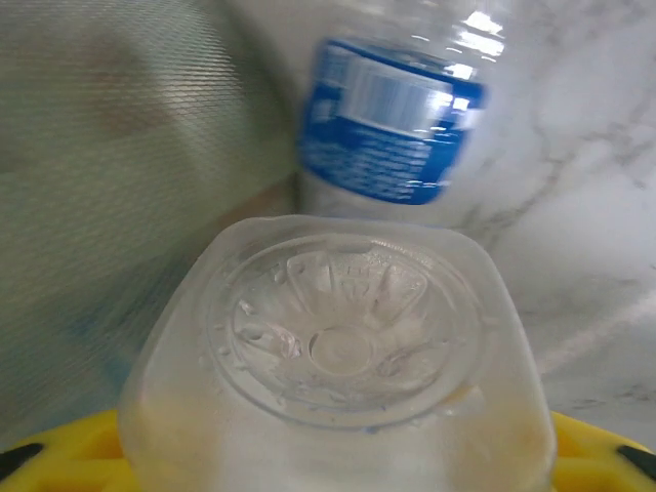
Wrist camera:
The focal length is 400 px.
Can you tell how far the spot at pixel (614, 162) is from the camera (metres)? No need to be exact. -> 0.16
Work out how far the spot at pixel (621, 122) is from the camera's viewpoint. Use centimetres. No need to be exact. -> 15
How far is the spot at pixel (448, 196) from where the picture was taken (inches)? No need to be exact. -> 8
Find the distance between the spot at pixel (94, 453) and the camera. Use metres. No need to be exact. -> 0.07
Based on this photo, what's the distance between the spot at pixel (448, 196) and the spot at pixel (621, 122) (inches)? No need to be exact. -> 3
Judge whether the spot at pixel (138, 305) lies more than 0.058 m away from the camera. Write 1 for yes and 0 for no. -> 1
